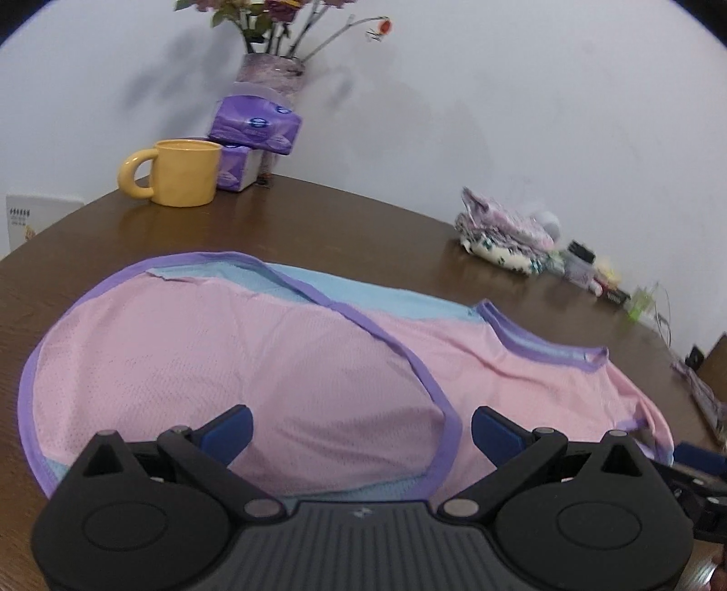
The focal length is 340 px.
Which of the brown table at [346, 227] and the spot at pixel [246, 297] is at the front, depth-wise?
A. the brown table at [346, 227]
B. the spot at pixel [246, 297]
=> B. the spot at pixel [246, 297]
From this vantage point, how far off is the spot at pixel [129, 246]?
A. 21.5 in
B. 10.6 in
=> B. 10.6 in
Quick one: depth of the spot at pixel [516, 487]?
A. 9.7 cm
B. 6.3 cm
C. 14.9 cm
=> B. 6.3 cm
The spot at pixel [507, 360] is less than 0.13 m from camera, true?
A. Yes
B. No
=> B. No
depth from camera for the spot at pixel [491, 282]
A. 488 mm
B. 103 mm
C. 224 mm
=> A. 488 mm
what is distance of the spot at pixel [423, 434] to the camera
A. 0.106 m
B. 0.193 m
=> B. 0.193 m
